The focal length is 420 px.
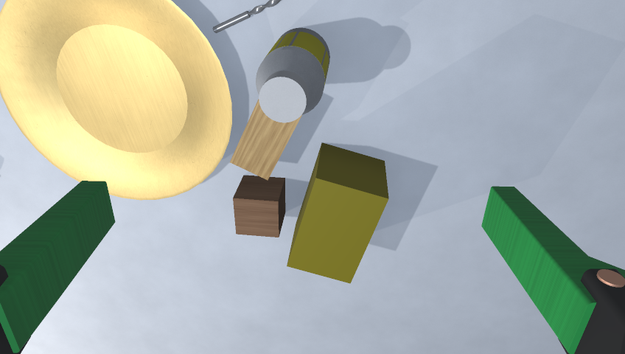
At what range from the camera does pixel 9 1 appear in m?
0.328

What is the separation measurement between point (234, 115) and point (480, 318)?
1.176 feet

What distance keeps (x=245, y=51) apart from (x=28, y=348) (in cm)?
55.2

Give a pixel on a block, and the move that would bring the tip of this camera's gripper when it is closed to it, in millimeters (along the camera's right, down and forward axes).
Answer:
(262,143), offset (-38, -36, 232)

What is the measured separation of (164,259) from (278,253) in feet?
0.443

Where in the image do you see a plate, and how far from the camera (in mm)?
(116, 92), 375 mm

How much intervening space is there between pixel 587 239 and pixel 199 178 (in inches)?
15.09

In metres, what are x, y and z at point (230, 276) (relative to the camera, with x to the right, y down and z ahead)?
(-0.095, 0.116, 0.485)

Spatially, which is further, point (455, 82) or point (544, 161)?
point (544, 161)

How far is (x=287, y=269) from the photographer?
471mm

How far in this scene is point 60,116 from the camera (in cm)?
39.0

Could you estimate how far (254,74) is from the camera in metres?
0.359

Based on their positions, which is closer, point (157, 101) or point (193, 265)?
point (157, 101)

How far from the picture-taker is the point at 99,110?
1.267 ft

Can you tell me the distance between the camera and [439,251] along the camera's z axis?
437 millimetres

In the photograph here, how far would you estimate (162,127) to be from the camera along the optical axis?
1.276 ft

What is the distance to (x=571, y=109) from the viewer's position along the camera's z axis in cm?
34.8

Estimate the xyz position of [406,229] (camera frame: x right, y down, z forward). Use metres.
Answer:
(0.096, 0.054, 0.427)

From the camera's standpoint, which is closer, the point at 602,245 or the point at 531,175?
the point at 531,175

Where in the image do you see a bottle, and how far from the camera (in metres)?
[292, 75], 0.259 metres
